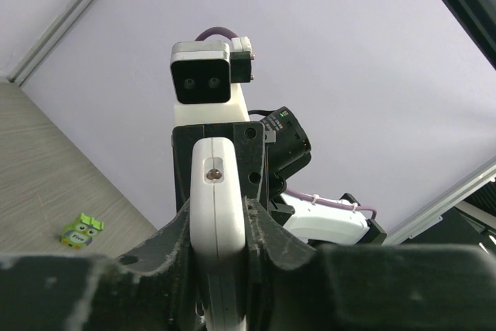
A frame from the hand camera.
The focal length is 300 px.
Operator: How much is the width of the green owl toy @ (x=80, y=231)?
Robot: 5.2 cm
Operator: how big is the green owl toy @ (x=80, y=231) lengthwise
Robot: 7.4 cm
